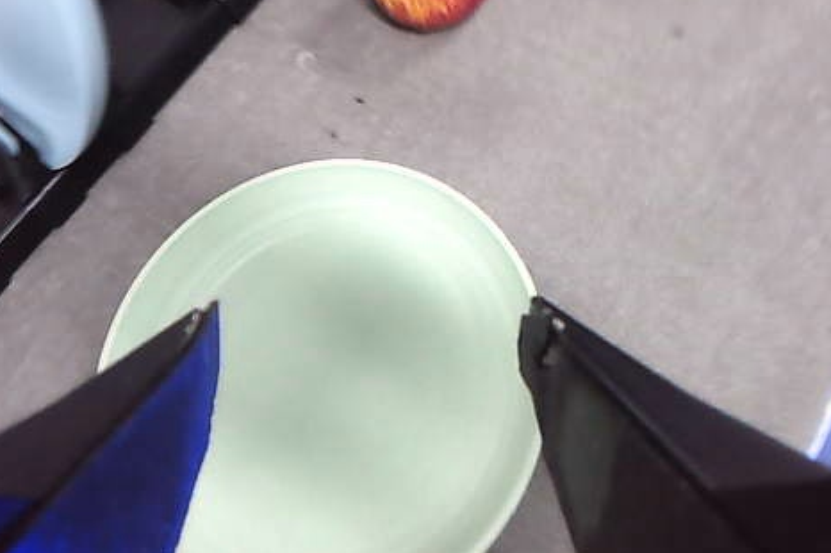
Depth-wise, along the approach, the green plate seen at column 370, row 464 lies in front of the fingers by 15.7 cm.
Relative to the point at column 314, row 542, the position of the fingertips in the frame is higher.
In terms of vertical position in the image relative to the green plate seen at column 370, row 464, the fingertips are further up.
